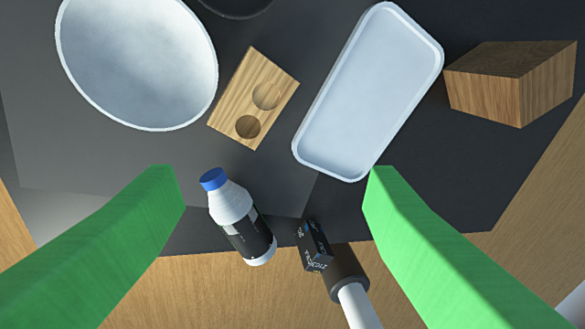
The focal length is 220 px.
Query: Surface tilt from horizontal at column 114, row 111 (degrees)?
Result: Approx. 62 deg.
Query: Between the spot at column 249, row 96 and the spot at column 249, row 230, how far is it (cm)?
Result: Approx. 16.7 centimeters.
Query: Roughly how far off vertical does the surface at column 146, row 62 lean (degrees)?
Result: Approx. 90 deg.
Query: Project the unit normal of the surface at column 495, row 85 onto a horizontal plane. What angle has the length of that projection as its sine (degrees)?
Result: Approx. 90 deg.
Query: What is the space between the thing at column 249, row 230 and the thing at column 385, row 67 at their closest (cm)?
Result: Approx. 7.7 centimeters.
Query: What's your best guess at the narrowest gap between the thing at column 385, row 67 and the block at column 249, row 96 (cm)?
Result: Approx. 3.9 centimeters.
